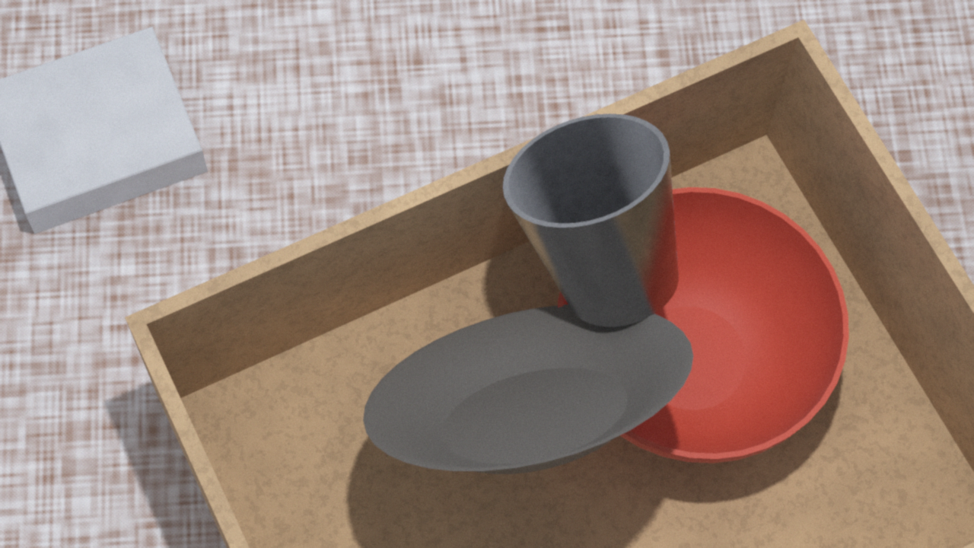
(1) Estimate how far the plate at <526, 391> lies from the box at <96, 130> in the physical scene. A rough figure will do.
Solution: approximately 31 cm
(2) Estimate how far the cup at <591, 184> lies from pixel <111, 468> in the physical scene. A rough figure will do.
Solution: approximately 31 cm
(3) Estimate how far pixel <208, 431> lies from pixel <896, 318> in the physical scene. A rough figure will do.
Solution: approximately 39 cm
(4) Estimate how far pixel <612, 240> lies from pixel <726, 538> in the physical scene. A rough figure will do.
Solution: approximately 20 cm
